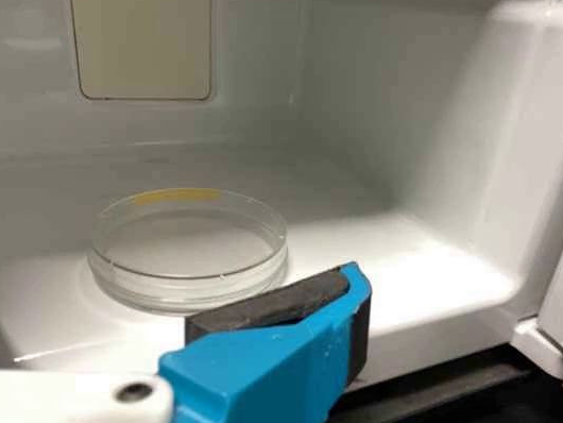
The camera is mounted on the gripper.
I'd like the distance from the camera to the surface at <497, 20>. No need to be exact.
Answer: Roughly 24 cm.
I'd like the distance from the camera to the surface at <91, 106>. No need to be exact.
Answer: Roughly 41 cm.
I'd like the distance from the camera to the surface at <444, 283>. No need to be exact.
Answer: Roughly 26 cm.
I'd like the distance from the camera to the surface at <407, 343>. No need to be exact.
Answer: Roughly 23 cm.
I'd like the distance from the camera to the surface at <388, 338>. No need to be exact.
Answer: Roughly 22 cm.
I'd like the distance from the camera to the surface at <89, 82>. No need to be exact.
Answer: Roughly 40 cm.
